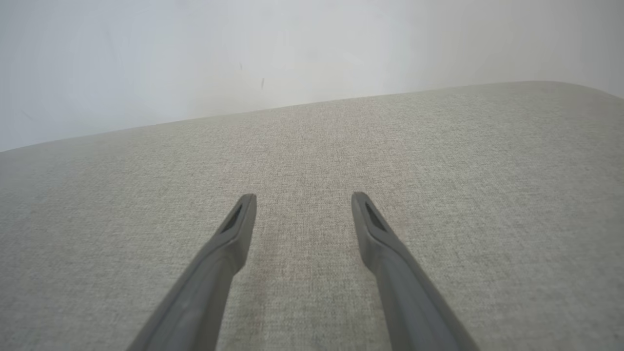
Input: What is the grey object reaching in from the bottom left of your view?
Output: A gripper finger
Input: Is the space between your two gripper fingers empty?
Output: Yes, it's empty.
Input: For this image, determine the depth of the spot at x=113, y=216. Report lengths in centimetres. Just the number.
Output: 16.1
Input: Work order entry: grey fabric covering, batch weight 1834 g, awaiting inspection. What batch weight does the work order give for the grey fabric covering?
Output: 1834 g
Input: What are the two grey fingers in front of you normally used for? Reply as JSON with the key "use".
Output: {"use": "gripping and holding objects"}
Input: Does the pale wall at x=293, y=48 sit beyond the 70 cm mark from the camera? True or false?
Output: False.
